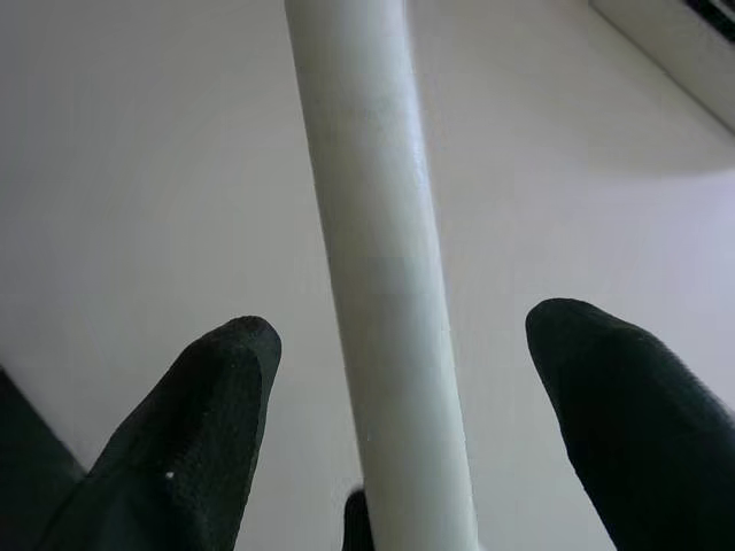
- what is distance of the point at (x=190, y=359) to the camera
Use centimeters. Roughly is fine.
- It's about 7 centimeters away.
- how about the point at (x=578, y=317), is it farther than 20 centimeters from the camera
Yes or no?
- No
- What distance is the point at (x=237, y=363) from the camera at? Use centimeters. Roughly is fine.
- Estimated at 8 centimeters.
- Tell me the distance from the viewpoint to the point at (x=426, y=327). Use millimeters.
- Its depth is about 101 millimeters.
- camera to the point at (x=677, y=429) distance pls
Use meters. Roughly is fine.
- I'd estimate 0.06 meters.
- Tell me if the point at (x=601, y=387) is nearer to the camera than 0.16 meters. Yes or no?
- Yes
